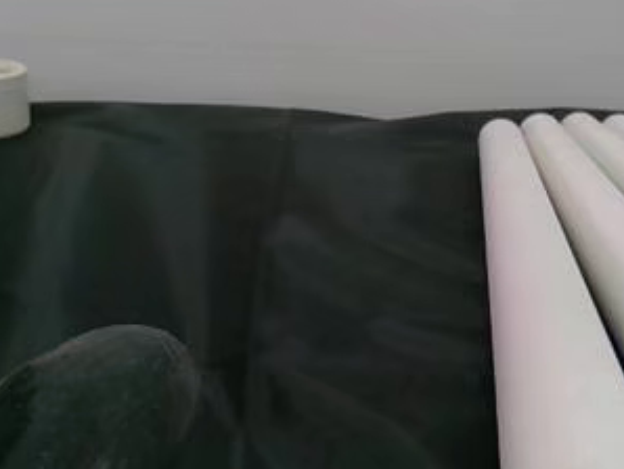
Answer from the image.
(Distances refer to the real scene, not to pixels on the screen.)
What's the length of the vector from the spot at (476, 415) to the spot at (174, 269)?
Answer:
5.2 in
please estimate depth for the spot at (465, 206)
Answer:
15.7 in
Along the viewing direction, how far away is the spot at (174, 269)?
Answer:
12.4 in
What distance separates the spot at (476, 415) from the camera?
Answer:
9.2 in
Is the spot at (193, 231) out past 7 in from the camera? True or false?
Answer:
True
